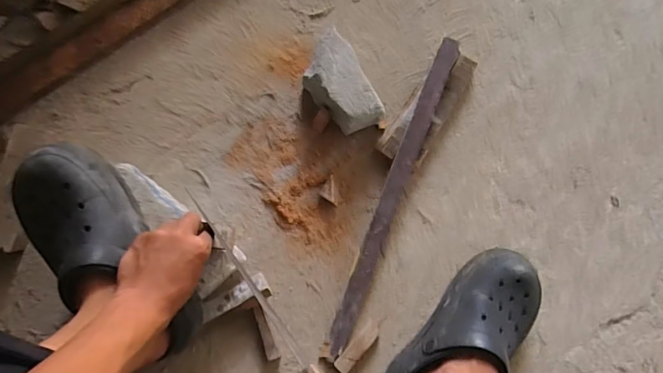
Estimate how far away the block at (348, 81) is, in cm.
64.2
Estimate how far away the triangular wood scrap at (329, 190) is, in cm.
64.6
